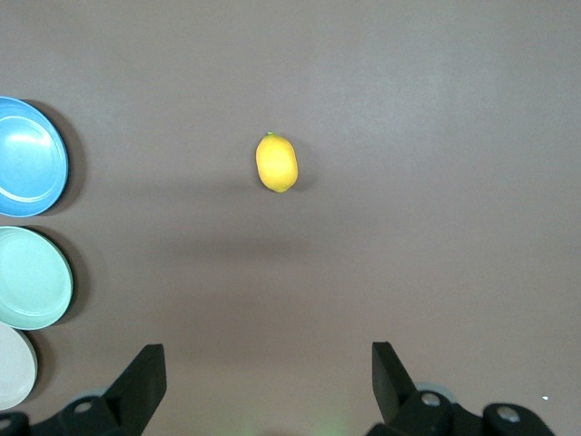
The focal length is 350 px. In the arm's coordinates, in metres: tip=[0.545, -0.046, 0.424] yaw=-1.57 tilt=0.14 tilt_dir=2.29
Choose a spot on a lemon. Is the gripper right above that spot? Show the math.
Lemon: at (277, 163)
Where the gripper would land: (310, 203)
Error right in the picture ≈ -0.046 m
Error up in the picture ≈ 0.065 m
Picture right, in the arm's axes = (cos(yaw), sin(yaw)) = (cos(-1.57), sin(-1.57)) = (0.001, -1.000)
Picture up, in the arm's axes = (-sin(yaw), cos(yaw)) = (1.000, 0.001)
Move = error right × picture right + error up × picture up = -0.046 × (0.001, -1.000) + 0.065 × (1.000, 0.001) = (0.065, 0.046) m
Goal = tip + move = (0.545, -0.046) + (0.065, 0.046) = (0.610, 0.000) m
Length of the move = √(0.065² + 0.046²) = 0.080 m
Lined up (within 0.02 m)? 0.080 ≥ 0.02, so no
